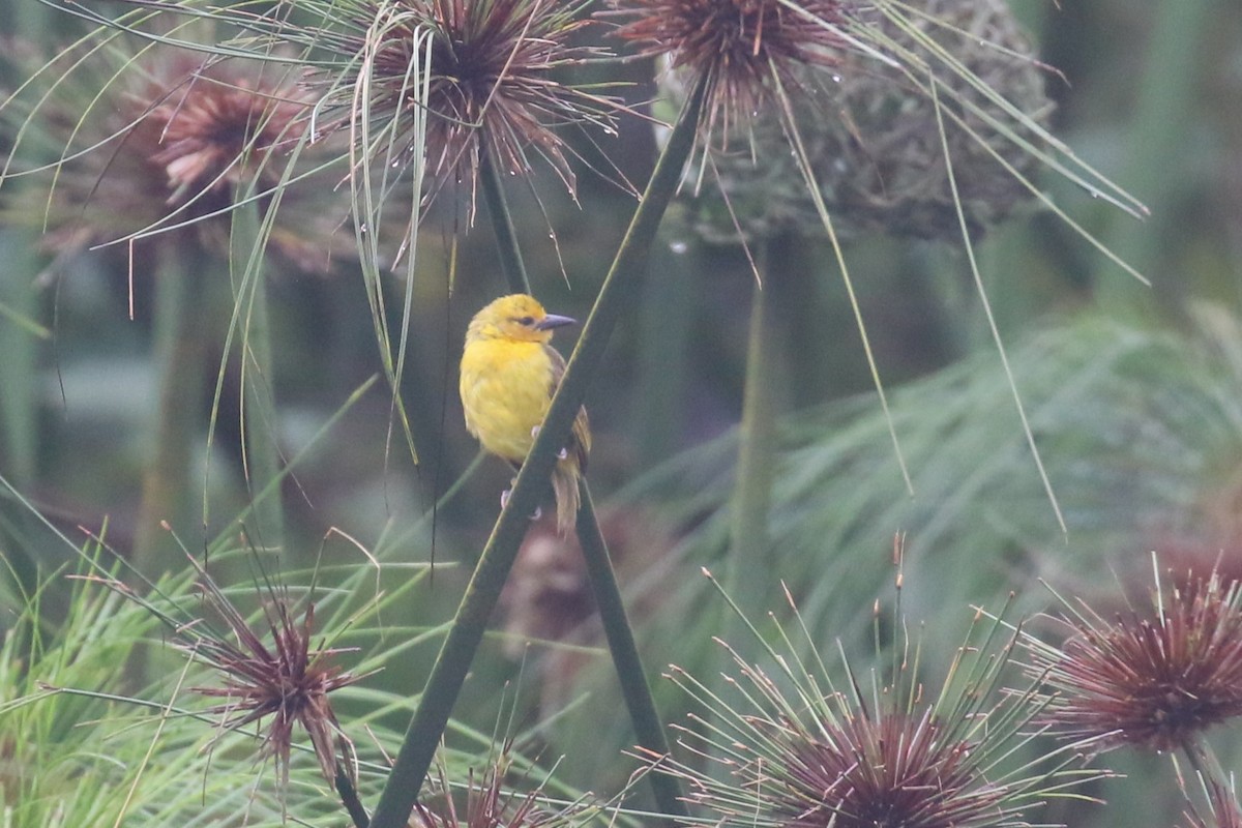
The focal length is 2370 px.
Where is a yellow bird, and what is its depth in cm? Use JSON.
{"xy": [520, 390], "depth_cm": 126.9}
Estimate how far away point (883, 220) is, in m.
1.266
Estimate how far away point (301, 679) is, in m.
0.875
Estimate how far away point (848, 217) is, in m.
1.264
